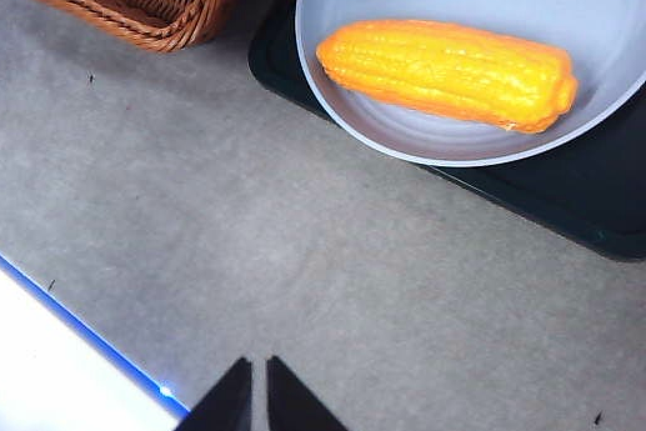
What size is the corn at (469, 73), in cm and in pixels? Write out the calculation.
True size ~ 13.5 cm
Edge pixels: (321, 42), (574, 96)
Size in pixels = sqrt((574 - 321)**2 + (96 - 42)**2) = 259 px
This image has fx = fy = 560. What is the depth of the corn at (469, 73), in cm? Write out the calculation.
Distance = focal length * true size / size in pixels = 560 * 13.5 / 259 = 29.2 cm
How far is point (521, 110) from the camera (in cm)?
27.1
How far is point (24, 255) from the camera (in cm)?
42.3
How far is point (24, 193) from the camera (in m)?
0.43
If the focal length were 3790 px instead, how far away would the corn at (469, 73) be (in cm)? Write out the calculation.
Distance = focal length * true size / size in pixels = 3790 * 13.5 / 259 = 197.5 cm
